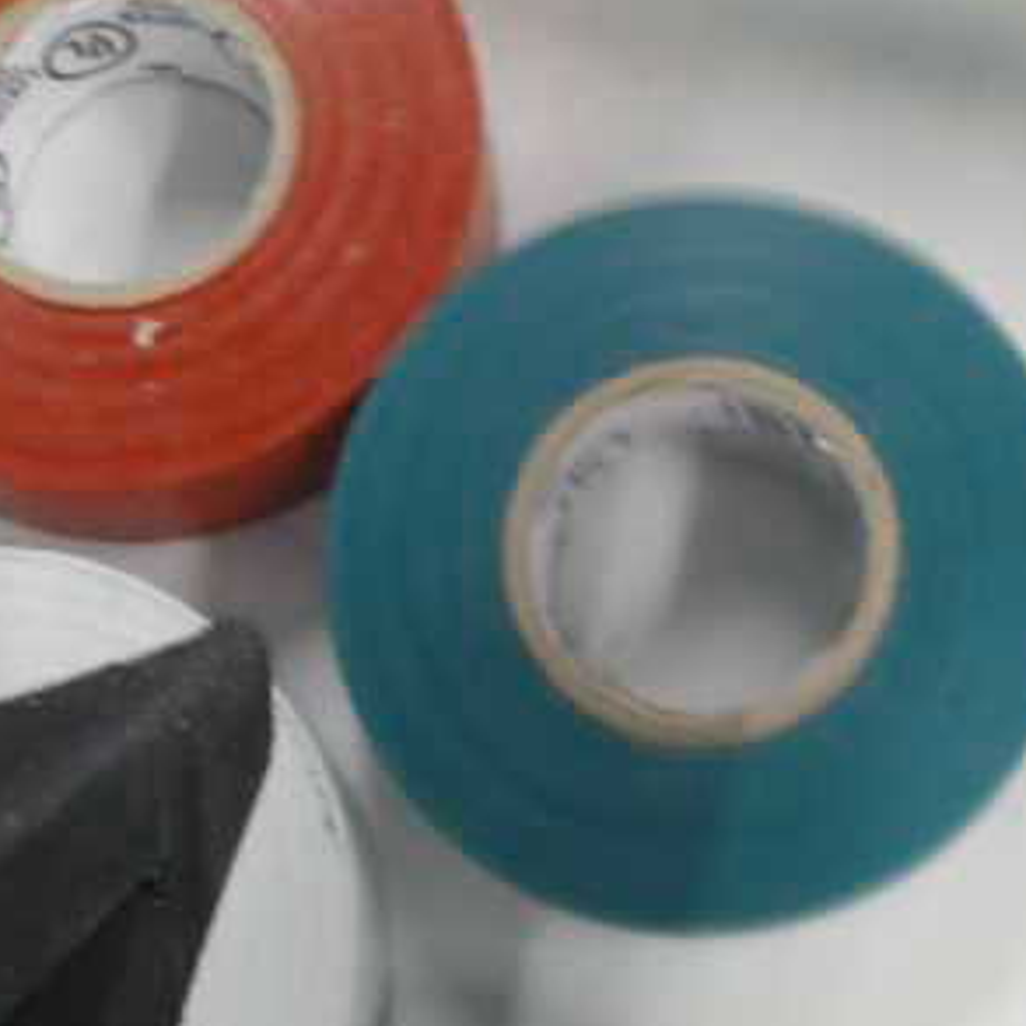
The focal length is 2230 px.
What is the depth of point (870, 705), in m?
0.206
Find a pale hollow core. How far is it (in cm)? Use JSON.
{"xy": [705, 541], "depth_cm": 21.9}
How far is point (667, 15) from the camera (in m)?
0.241
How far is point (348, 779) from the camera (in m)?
0.223
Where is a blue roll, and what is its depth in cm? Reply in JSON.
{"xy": [688, 821], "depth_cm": 20.4}
